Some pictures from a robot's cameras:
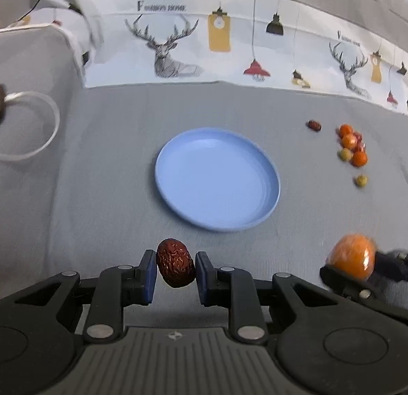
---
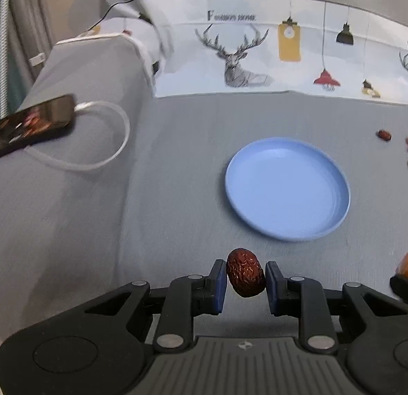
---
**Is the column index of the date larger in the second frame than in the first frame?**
yes

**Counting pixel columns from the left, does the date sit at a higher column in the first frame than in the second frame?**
no

